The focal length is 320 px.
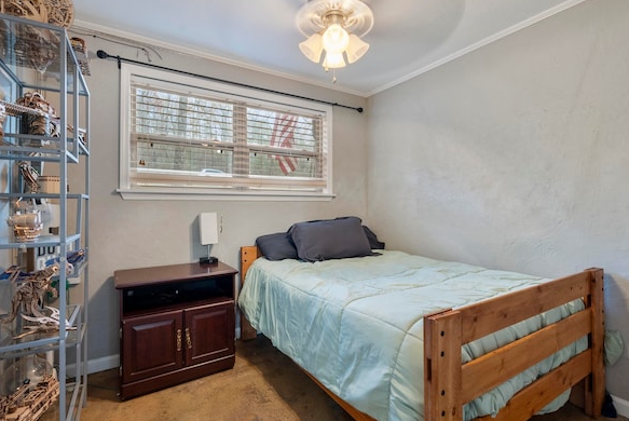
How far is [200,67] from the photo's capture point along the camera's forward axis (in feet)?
8.47

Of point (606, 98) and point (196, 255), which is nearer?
point (606, 98)

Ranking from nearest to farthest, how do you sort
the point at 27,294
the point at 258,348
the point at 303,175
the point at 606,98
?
1. the point at 27,294
2. the point at 606,98
3. the point at 258,348
4. the point at 303,175

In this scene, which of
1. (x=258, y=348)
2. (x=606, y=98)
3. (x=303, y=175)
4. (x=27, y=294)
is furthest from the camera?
(x=303, y=175)

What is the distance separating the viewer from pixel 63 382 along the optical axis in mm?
1173

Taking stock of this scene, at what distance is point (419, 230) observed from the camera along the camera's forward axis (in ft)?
9.35

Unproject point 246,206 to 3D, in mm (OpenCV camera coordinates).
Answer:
(-584, -31, 2749)

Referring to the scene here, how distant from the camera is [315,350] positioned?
1596mm

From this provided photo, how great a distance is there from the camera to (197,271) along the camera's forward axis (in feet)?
7.29

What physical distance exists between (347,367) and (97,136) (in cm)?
220

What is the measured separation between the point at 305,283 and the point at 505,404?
43.4 inches

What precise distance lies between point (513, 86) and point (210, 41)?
7.22 ft

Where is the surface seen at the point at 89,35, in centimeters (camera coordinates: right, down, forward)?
(-153, -119, 222)

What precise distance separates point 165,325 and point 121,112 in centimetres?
151

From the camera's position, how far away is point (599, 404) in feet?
5.34

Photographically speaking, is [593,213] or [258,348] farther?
[258,348]

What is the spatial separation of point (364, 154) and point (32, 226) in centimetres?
282

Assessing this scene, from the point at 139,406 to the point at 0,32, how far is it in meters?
1.90

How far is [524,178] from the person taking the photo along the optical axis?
210 cm

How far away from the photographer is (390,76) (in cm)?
298

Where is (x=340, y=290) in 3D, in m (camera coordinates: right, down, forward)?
(0.14, 0.43, 1.65)

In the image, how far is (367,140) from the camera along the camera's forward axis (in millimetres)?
3458

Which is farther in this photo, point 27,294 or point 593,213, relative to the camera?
point 593,213
